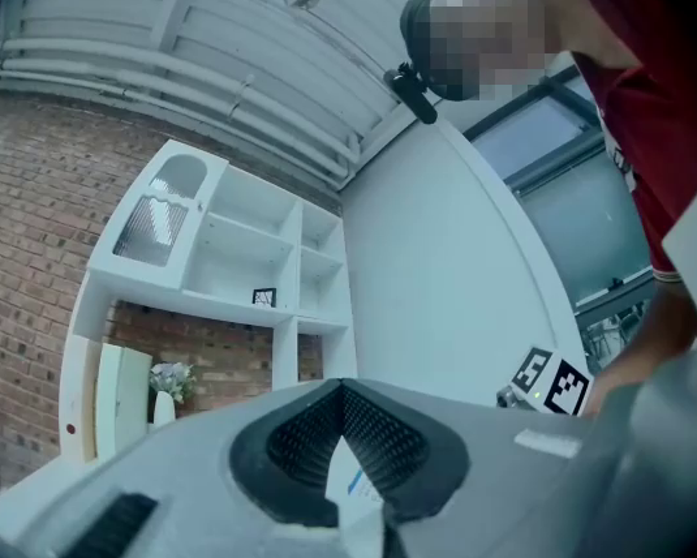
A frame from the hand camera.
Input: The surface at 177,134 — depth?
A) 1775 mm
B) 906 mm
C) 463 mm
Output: B) 906 mm
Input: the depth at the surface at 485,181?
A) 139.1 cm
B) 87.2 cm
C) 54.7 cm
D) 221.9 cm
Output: B) 87.2 cm
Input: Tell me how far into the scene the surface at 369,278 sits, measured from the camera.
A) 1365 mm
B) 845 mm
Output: A) 1365 mm
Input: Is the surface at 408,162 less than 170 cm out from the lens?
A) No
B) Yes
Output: B) Yes
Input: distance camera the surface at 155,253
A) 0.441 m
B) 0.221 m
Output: A) 0.441 m
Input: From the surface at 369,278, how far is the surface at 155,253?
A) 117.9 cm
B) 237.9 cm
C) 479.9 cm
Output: A) 117.9 cm
